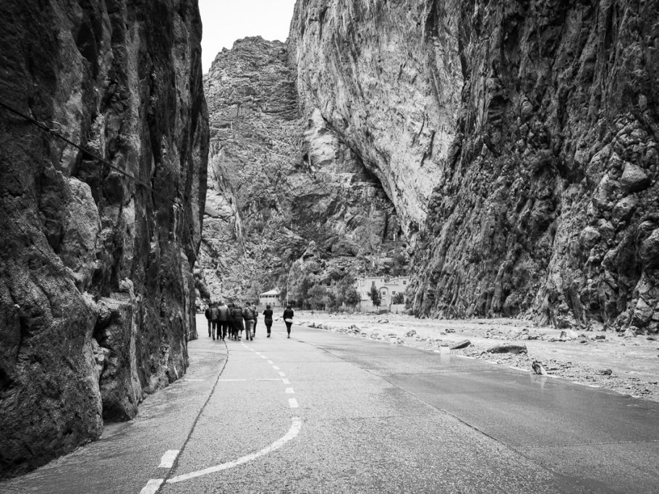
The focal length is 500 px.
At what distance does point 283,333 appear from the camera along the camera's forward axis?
2910cm

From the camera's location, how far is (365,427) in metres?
6.17

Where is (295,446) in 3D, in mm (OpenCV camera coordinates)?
(-364, 2141, 5333)

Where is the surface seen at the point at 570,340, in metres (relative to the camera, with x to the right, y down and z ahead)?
(10.34, 4.01, 21.31)

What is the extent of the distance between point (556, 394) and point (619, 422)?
2.04 meters

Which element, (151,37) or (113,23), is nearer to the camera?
(113,23)

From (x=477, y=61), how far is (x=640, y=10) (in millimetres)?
23082

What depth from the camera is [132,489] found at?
4.13 meters

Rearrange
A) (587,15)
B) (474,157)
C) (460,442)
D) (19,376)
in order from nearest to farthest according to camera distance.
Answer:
(19,376)
(460,442)
(587,15)
(474,157)

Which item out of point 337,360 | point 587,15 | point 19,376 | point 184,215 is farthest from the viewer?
point 587,15

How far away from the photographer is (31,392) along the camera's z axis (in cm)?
448

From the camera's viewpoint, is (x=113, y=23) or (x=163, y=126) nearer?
(x=113, y=23)

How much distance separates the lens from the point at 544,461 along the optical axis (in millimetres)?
4746

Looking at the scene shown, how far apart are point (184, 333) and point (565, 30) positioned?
38.5m

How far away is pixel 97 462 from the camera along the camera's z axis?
4.81 m

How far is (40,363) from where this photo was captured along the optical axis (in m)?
4.64

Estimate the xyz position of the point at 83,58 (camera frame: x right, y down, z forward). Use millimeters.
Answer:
(-3313, -2534, 6712)

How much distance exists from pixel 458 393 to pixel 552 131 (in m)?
34.4

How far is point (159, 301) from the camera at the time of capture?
10349 mm

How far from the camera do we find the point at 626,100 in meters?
27.7

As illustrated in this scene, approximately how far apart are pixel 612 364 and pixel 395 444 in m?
10.5

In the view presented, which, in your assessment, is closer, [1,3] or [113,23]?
[1,3]

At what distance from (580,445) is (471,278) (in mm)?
37899
